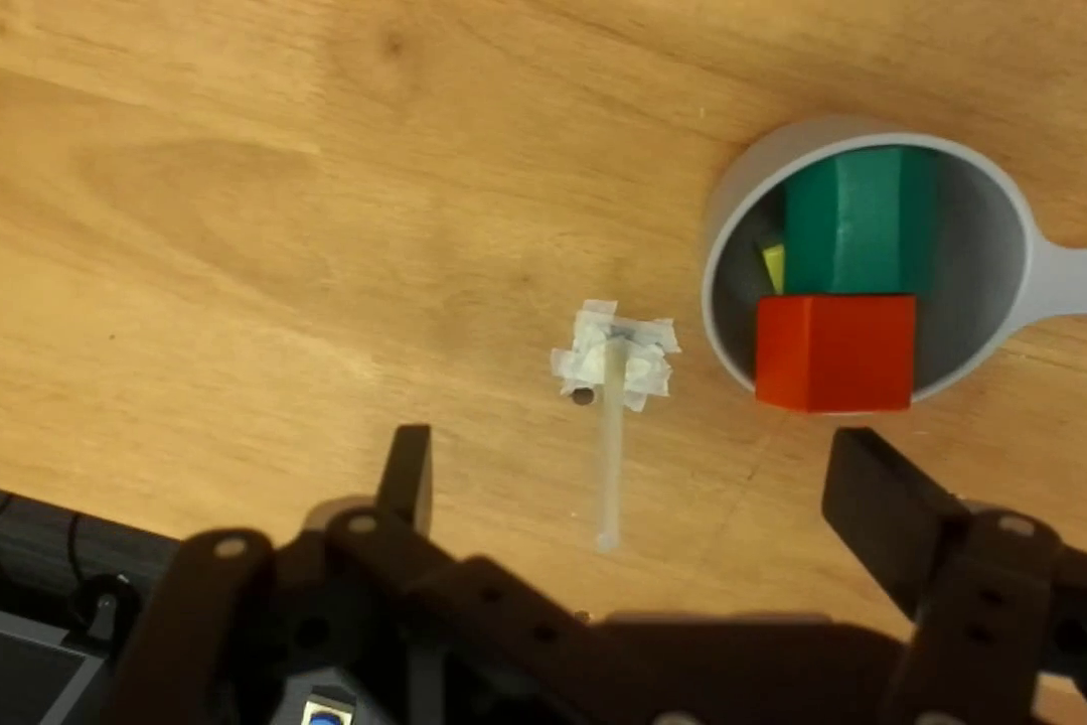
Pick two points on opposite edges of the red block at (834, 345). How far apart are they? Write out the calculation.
Physical span ~ 3.2 cm
Edge pixels: (834, 295), (834, 414)
Apparent span = 414 - 295 = 119 px
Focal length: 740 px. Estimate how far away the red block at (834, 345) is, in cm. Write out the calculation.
Distance = focal length * physical span / apparent span = 740 * 3.2 / 119 = 19.9 cm
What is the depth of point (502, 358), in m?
0.30
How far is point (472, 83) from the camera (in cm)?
25.2
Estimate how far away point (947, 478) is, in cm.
30.4
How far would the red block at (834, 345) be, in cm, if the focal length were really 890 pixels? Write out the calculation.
Distance = focal length * physical span / apparent span = 890 * 3.2 / 119 = 23.9 cm
